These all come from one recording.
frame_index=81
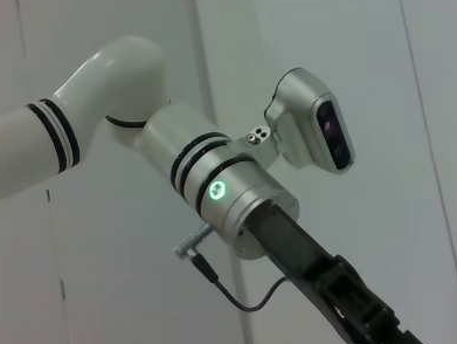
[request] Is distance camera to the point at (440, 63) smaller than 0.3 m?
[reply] No
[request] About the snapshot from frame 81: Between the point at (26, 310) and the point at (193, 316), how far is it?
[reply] 0.31 m
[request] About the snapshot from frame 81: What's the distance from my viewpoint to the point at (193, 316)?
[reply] 1.39 m
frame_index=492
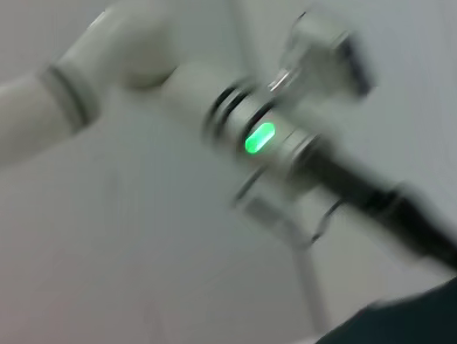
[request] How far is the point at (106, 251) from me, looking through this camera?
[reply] 1.05 m
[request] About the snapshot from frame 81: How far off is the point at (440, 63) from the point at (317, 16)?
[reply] 0.26 m
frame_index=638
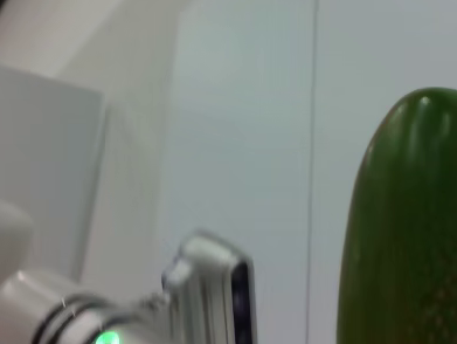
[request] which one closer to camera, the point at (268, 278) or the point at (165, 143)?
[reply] The point at (268, 278)
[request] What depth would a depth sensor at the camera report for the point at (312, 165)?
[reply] 0.73 m
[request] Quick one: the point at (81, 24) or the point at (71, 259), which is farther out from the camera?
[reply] The point at (81, 24)
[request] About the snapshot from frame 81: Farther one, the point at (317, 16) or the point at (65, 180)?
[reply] The point at (65, 180)
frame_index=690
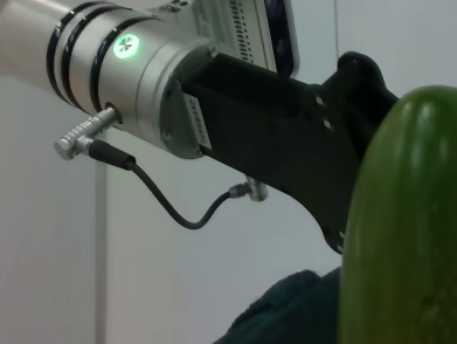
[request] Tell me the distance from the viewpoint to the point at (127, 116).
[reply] 0.32 m
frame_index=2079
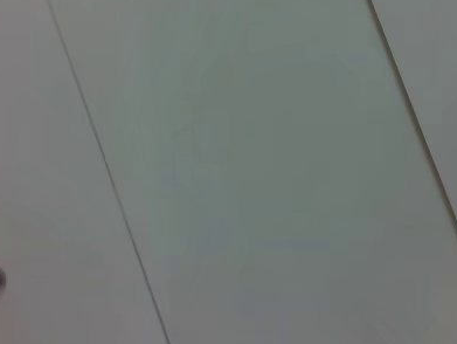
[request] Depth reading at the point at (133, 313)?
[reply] 0.73 m
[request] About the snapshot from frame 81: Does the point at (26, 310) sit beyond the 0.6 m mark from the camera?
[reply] Yes
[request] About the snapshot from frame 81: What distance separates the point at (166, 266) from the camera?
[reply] 1.38 m
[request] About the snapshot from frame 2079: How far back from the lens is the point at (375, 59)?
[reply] 0.46 m
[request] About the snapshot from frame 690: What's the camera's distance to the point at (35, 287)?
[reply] 1.20 m
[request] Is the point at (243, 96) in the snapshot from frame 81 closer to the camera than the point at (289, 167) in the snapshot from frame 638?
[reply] No
